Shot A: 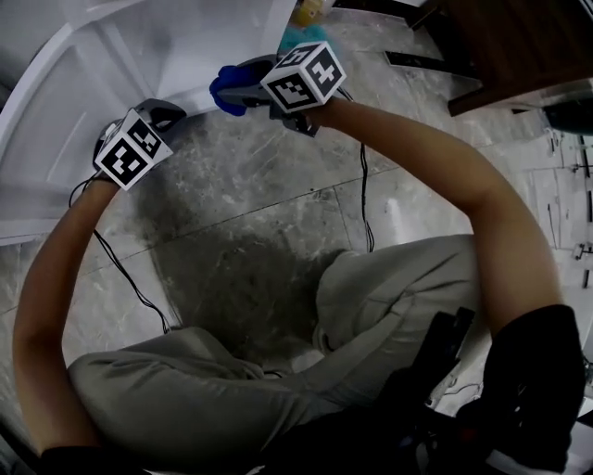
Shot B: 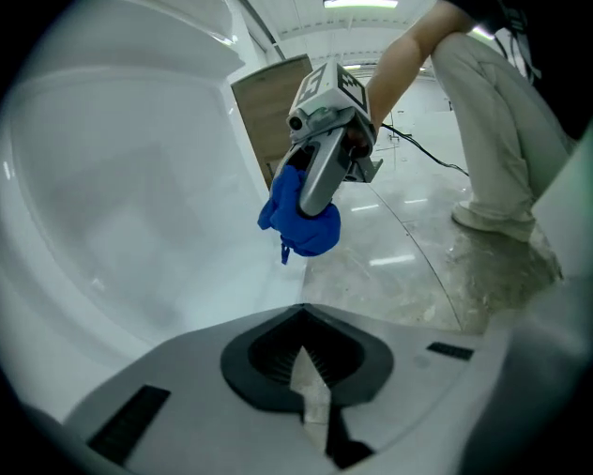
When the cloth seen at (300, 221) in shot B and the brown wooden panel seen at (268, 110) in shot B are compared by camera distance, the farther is the brown wooden panel.
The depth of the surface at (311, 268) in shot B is 30.9 cm.
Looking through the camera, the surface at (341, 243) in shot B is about 34.8 cm away.
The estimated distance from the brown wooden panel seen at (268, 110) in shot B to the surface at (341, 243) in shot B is 82.6 cm.
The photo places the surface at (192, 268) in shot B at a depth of 24.3 cm.
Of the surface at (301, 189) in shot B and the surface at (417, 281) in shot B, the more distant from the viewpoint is the surface at (417, 281) in shot B.
